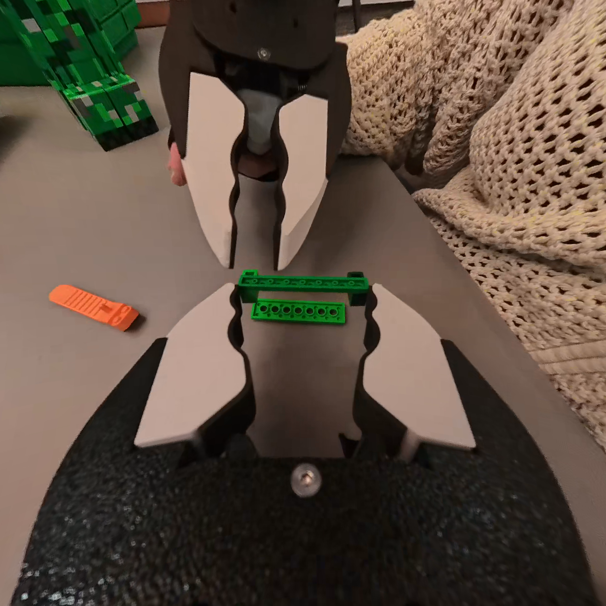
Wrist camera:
what is distance of the spot at pixel <524, 53> to the camera
I need it in millimetres.
194 mm

what is distance of the spot at pixel <278, 240> to the camera
I need it in millimetres.
135 mm

what is distance of the spot at pixel <287, 188> to the camera
I need it in millimetres.
132 mm

